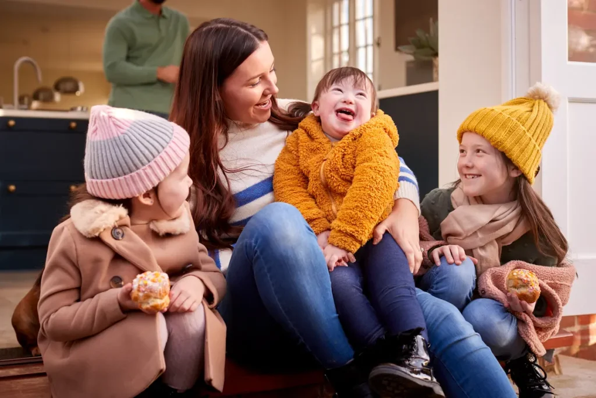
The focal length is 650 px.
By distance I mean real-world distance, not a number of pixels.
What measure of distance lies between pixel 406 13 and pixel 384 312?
10.9 feet

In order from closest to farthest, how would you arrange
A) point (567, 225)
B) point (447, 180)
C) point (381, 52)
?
1. point (567, 225)
2. point (447, 180)
3. point (381, 52)

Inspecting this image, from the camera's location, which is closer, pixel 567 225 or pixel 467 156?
pixel 467 156

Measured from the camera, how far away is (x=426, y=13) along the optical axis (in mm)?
4098

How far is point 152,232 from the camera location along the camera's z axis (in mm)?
1257

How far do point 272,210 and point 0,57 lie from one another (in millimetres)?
7289

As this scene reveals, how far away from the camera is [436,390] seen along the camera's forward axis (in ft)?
3.84

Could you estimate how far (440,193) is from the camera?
1.79 metres

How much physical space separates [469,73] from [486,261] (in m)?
1.27

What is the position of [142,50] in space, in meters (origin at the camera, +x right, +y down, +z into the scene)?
(-0.75, -0.71, 3.12)

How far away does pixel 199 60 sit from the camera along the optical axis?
159 centimetres

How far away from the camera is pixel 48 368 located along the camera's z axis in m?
1.18

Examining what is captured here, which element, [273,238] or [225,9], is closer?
[273,238]

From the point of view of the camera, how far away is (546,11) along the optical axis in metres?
2.22

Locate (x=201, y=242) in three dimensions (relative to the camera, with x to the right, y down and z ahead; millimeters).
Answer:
(-231, 102, 1546)

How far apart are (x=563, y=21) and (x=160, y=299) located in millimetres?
1797

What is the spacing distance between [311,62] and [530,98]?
401 centimetres

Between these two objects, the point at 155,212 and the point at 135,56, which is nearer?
the point at 155,212

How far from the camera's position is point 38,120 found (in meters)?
4.24

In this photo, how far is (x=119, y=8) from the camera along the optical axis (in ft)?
20.0

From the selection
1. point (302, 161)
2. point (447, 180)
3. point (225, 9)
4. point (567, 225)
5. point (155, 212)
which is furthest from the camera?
point (225, 9)

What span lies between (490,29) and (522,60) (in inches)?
10.9

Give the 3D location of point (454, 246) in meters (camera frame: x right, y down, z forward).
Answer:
(0.38, 0.11, 1.57)
